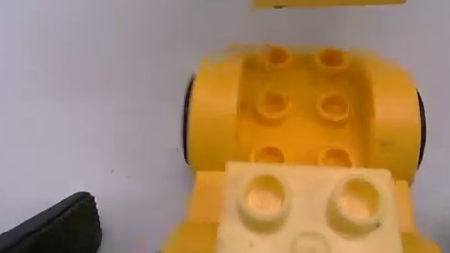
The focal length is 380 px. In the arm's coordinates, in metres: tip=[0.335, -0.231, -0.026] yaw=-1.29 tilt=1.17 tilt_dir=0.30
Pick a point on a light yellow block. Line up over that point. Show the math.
Light yellow block: at (314, 231)
Spot straight below the gripper: (281, 212)
Error right in the picture ≈ 0.006 m
Error up in the picture ≈ -0.014 m
Picture right, in the arm's axes = (cos(yaw), sin(yaw)) = (cos(-1.29), sin(-1.29)) = (0.277, -0.961)
Picture up, in the arm's axes = (-sin(yaw), cos(yaw)) = (0.961, 0.277)
Move = error right × picture right + error up × picture up = 0.006 × (0.277, -0.961) + (-0.014) × (0.961, 0.277) = (-0.012, -0.010) m
Target = tip + move = (0.335, -0.231) + (-0.012, -0.010) = (0.323, -0.241) m
Length of the move = √((-0.012)² + (-0.010)²) = 0.016 m
Lined up before the move (within 0.02 m)? 0.016 < 0.02, so yes
